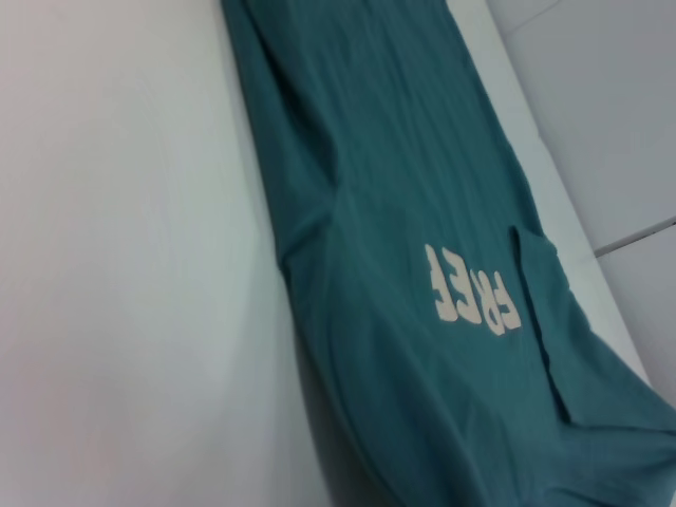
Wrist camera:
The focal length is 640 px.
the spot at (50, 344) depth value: 18 centimeters
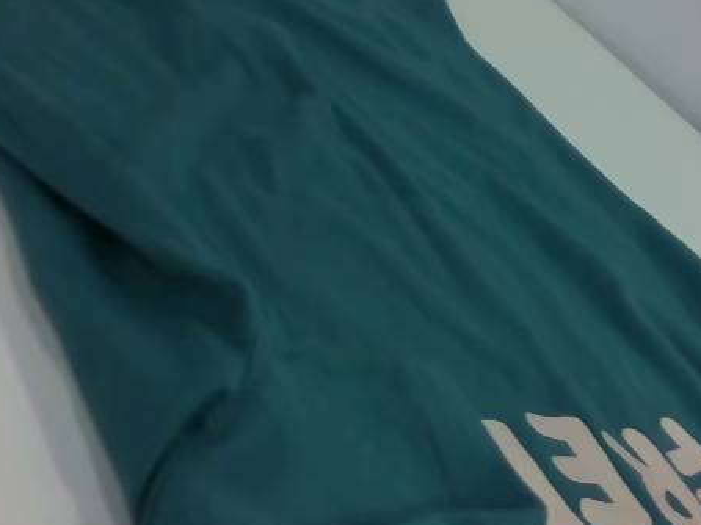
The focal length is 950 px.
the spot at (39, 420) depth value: 24 centimeters
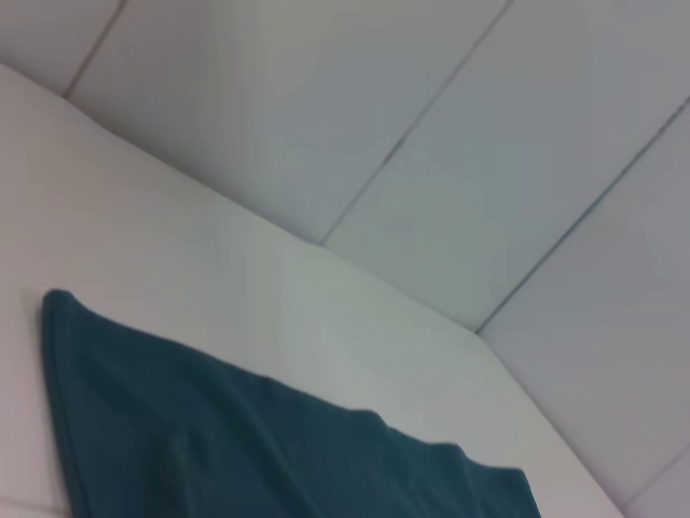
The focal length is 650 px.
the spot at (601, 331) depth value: 101 centimeters
